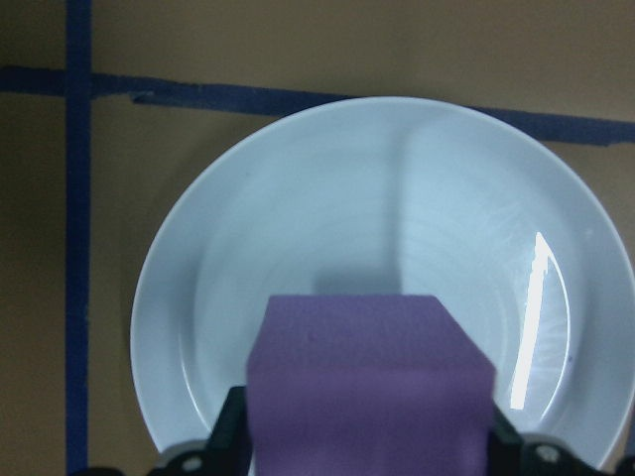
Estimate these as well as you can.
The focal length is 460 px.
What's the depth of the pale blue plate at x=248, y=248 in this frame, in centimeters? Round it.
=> 19 centimeters
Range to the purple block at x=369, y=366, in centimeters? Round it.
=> 12 centimeters
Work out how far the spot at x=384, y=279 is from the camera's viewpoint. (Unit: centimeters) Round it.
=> 19 centimeters
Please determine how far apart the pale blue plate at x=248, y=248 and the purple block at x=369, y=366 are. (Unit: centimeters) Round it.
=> 8 centimeters
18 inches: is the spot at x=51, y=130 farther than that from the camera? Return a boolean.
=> false
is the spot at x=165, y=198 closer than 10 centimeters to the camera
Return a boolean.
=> false
